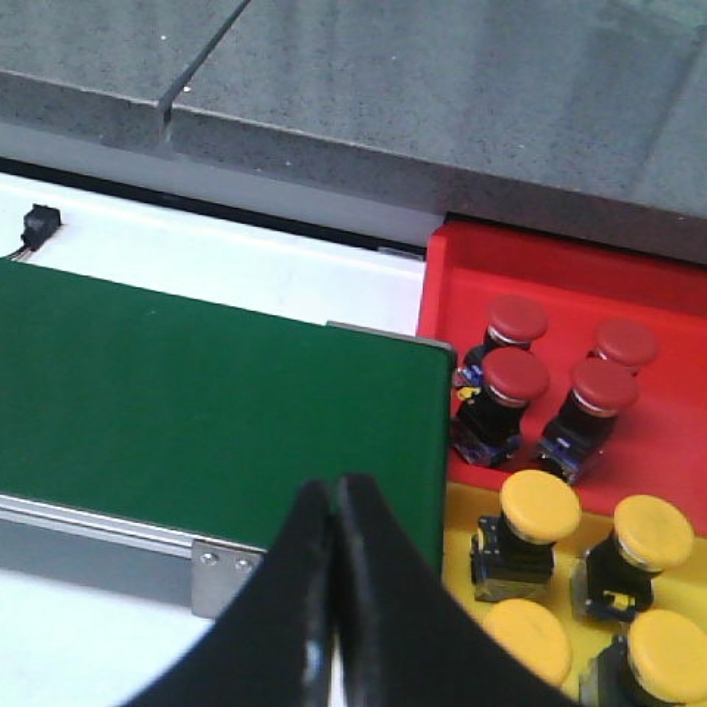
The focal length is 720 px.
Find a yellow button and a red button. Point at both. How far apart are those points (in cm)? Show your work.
Yellow button: pixel (675, 659), depth ≈ 29.8 cm
Red button: pixel (514, 371), depth ≈ 40.3 cm
Offset in the image plane ≈ 11.8 cm
Depth offset = 40.3 − 29.8 = 10.5 cm
Straight-line distance = √(offset in the image plane² + depth offset²) = √(11.8² + 10.5²) = 15.8 cm
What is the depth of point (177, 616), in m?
0.364
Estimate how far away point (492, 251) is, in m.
0.579
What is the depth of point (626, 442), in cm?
47.8
